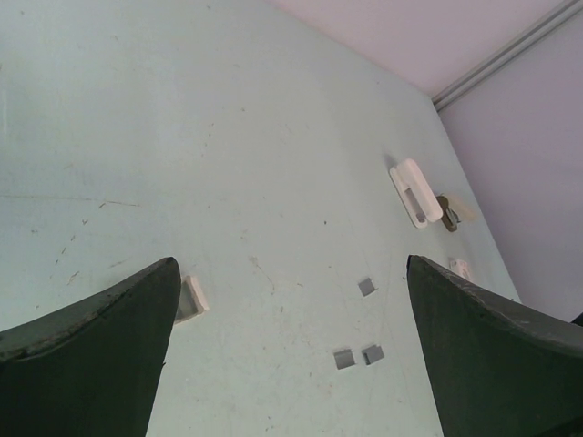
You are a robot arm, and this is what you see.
Query: The spot at (481, 61) is how far from the camera? Tell me briefly.
Result: Roughly 845mm from the viewpoint.
Query: Depth difference? the spot at (158, 250) vs. the spot at (471, 309). Tell me briefly.
Result: About 214mm further away.
Query: how far apart the spot at (515, 162) and the spot at (481, 61)
Tell me briefly.
Result: That's roughly 236mm.
Query: How far off is the spot at (461, 407) from whoever took this picture? Tell me briefly.
Result: Roughly 101mm from the viewpoint.
Query: Which of these two is further from the camera: the spot at (288, 318), the spot at (515, 162)? Tell me briefly.
Result: The farther one is the spot at (515, 162).
Query: Let me check the distance from the spot at (158, 250) to the spot at (275, 314). Tell me briefly.
Result: That's roughly 118mm.
